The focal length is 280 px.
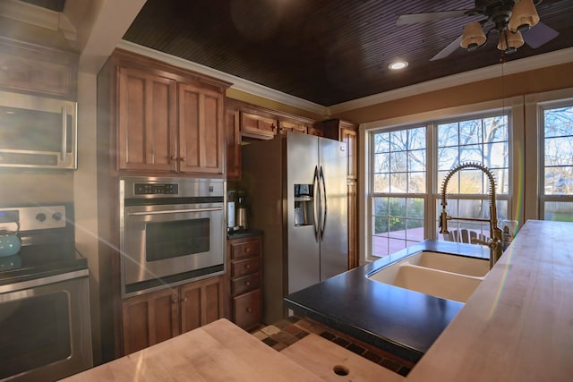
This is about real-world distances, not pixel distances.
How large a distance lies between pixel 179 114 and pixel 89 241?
122cm

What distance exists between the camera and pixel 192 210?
2105 mm

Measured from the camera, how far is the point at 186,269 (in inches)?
82.6

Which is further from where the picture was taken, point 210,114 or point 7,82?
point 210,114

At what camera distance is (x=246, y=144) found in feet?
9.82

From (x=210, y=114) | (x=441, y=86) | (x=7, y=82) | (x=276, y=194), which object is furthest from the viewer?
(x=441, y=86)

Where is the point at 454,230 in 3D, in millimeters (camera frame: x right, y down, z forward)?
(1980, 465, 3258)

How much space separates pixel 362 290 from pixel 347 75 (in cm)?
262

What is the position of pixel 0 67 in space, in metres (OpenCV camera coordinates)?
(-1.65, -0.71, 1.59)

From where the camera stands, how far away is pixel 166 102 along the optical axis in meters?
2.02

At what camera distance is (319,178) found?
2.91 metres

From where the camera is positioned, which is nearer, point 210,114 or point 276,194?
point 210,114

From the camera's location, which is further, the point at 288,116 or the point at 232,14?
the point at 288,116

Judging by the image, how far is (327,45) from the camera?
2.41 meters

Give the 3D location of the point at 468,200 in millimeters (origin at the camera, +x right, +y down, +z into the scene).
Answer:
(2118, 114, 3211)

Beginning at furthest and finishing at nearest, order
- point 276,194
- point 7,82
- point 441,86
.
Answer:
point 441,86
point 276,194
point 7,82

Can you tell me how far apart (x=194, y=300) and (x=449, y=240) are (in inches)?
108

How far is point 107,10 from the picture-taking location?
1.41 metres

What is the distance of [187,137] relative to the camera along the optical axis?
2.12 metres

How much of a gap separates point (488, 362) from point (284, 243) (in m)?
2.34

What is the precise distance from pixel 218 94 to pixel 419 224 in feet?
9.47

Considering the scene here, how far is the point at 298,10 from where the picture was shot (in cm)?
192

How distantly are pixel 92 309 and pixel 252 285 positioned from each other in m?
1.30
